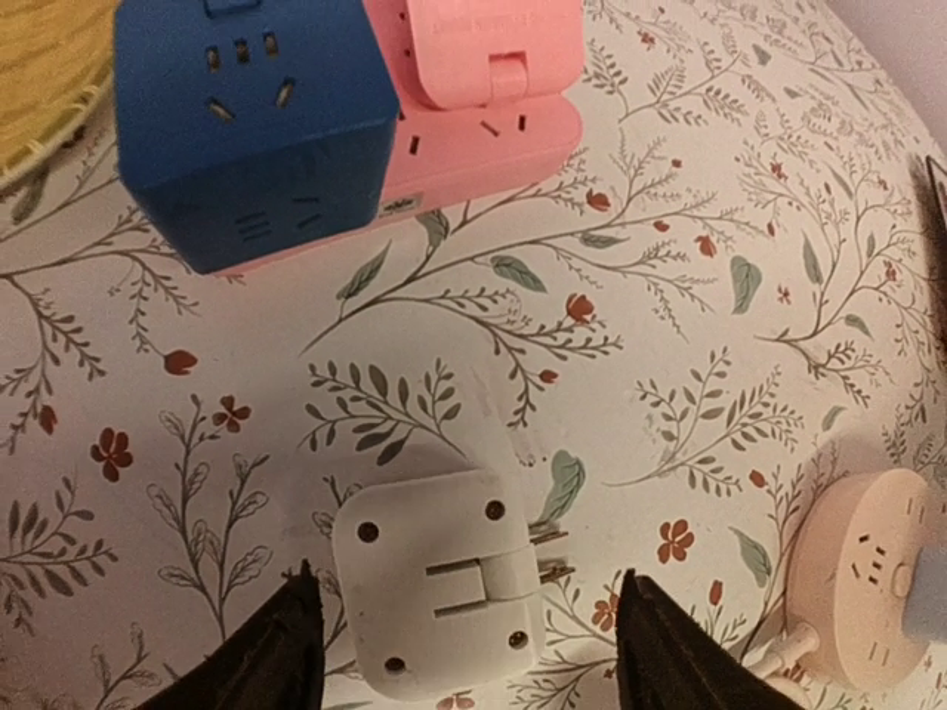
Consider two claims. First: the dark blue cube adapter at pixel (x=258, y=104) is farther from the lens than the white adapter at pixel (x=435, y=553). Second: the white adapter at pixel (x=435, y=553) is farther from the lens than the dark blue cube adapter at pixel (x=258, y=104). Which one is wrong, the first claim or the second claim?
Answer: the first claim
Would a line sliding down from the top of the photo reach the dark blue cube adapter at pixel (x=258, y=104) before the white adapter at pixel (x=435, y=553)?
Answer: yes
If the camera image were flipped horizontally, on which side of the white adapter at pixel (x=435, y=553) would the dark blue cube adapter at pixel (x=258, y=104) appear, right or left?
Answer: right
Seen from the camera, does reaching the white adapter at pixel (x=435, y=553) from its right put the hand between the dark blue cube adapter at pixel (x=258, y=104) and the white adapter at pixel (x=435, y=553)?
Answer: no
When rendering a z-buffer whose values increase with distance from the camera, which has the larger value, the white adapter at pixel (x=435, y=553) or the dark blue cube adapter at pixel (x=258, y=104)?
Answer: the white adapter
